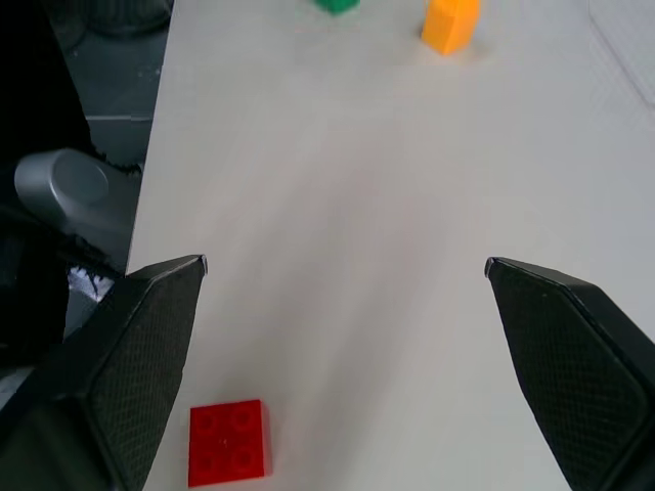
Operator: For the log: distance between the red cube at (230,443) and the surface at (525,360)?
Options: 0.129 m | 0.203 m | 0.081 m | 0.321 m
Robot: 0.129 m
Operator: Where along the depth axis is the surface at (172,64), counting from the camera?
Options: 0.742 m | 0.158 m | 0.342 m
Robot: 0.342 m
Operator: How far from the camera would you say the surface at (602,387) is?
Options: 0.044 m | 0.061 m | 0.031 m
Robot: 0.061 m
